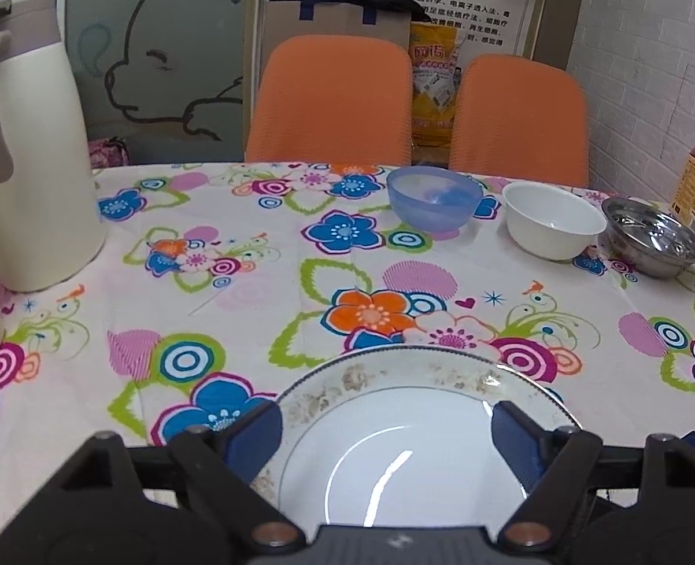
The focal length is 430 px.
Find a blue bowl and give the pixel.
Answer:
[433, 203]

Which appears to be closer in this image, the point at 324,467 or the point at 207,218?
the point at 324,467

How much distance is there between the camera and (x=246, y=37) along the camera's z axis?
3.991 feet

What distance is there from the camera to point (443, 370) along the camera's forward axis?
0.757 feet

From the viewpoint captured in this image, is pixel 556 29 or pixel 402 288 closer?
pixel 402 288

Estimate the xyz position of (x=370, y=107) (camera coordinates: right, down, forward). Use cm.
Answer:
(4.1, -38.1, 88.3)

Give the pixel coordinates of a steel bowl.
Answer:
[653,242]

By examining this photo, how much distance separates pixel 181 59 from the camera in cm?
127.7

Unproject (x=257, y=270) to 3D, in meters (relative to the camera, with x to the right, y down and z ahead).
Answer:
(-0.076, -0.011, 0.359)

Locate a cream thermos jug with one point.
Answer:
(25,150)

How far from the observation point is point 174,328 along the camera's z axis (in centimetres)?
29.8

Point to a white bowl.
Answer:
[553, 220]

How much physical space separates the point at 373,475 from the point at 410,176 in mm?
338

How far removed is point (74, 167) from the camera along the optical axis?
0.317m

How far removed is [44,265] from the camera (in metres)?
0.315

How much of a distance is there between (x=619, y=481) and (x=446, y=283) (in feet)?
0.930

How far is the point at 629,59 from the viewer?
878 mm

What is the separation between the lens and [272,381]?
0.866 feet

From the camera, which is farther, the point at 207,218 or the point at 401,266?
the point at 207,218

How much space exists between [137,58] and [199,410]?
1.497m

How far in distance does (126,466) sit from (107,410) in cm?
19.2
